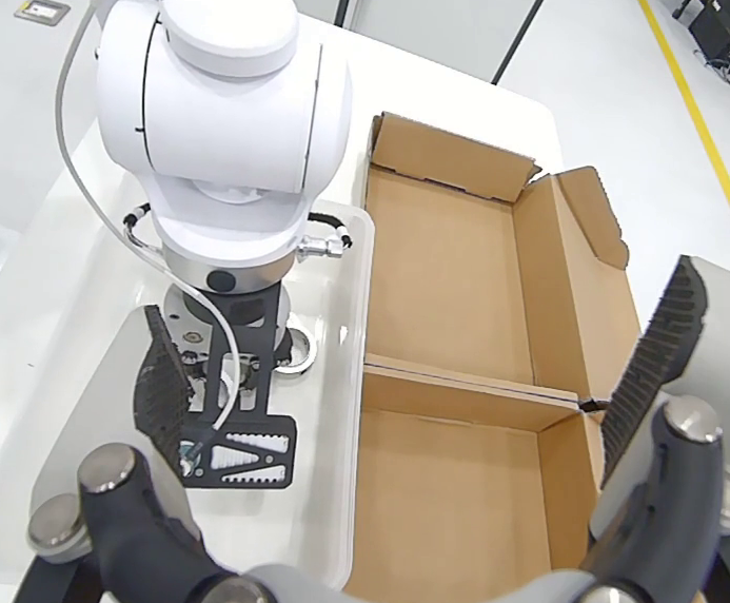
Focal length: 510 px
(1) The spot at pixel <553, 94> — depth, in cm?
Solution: ~223.0 cm
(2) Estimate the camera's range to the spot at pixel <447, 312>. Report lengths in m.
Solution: ~0.539 m
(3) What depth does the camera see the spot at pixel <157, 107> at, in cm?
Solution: ~21.0 cm
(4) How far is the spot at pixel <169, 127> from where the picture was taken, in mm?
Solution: ~215 mm
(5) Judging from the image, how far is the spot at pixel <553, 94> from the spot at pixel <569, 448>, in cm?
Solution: ~219.7 cm
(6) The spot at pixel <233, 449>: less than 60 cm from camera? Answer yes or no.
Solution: yes
